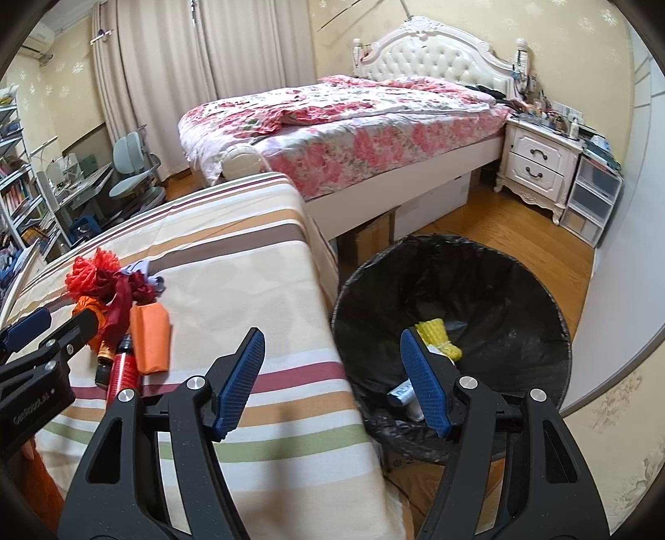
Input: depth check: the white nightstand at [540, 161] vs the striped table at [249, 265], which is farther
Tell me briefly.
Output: Probably the white nightstand.
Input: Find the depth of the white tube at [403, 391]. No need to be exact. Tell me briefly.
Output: The white tube at [403, 391] sits about 10 inches away.
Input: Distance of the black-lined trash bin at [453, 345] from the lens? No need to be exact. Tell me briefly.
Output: Its depth is about 12 inches.
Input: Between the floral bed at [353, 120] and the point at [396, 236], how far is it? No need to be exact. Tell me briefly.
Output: The distance is about 24 inches.
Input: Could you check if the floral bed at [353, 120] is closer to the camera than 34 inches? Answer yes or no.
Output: yes
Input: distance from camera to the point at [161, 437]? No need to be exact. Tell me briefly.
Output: 4 inches from the camera.
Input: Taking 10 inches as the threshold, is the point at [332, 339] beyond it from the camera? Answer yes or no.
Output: no
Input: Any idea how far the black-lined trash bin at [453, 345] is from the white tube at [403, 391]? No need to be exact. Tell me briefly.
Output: ~4 inches
